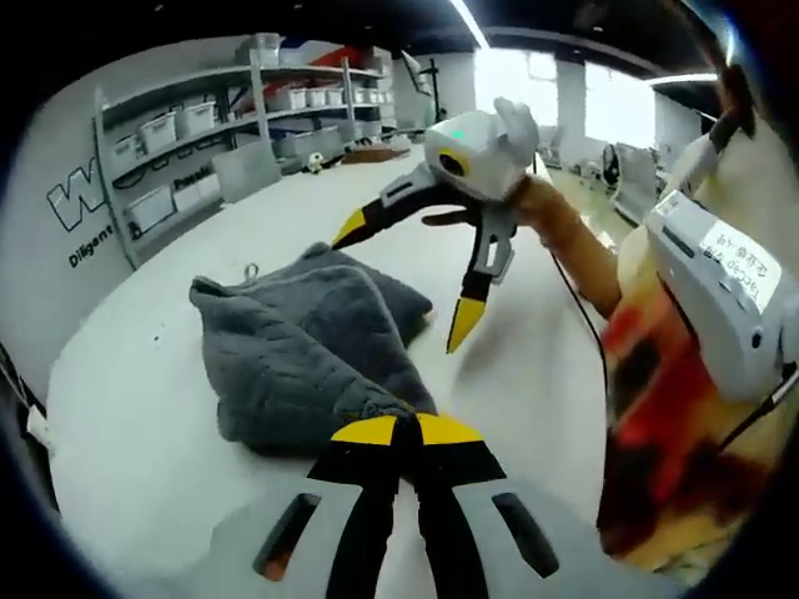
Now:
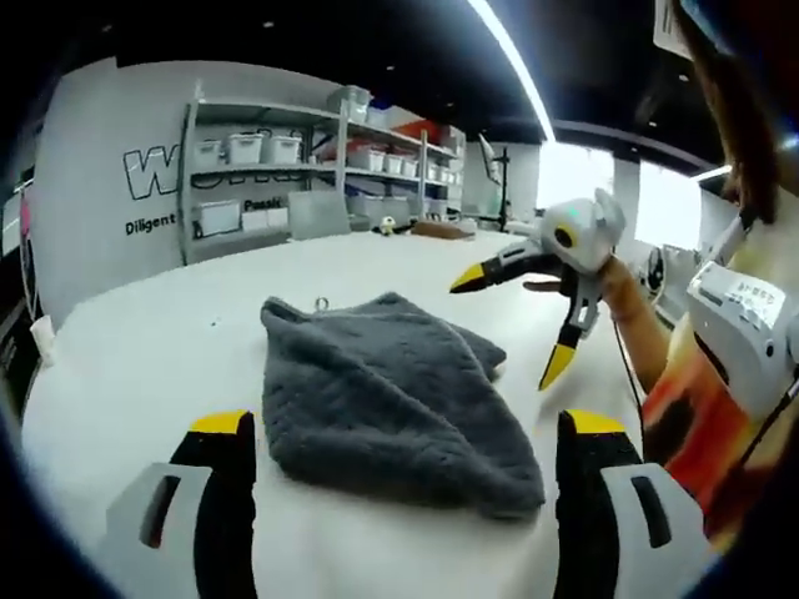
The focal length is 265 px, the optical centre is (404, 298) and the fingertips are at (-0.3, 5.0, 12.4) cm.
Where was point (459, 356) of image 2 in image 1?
[373, 316]
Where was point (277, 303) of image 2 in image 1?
[204, 282]
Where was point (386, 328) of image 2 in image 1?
[308, 292]
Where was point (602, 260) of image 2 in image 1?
[512, 184]
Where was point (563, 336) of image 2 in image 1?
[468, 286]
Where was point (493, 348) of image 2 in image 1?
[416, 298]
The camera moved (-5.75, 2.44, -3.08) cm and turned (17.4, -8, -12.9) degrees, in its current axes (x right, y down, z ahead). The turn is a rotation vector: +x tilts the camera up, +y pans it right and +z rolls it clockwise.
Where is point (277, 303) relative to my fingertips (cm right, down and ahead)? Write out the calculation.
Same point in image 1: (204, 282)
Lens distortion: too large to triangulate
Estimated depth ≈ 32.9 cm
Right of the camera ≈ -17.2 cm
Down from the camera ≈ 0.7 cm
From the fingertips = (right, down, depth) - fingertips = (-17.2, 0.7, 32.9) - (-0.3, 5.0, 12.4) = (-16.9, -4.3, 20.5) cm
Between the fingers? no
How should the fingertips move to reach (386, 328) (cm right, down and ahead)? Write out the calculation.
Same point in image 1: (308, 292)
Lens distortion: too large to triangulate
Estimated depth ≈ 34.5 cm
Right of the camera = (x - centre x) * depth / focal length = (386 - 404) * 34.5 / 265 = -2.3 cm
Down from the camera = (y - centre y) * depth / focal length = (328 - 298) * 34.5 / 265 = 3.9 cm
From the fingertips = (right, down, depth) - fingertips = (-2.3, 3.9, 34.5) - (-0.3, 5.0, 12.4) = (-2.0, -1.1, 22.1) cm
Between the fingers? no
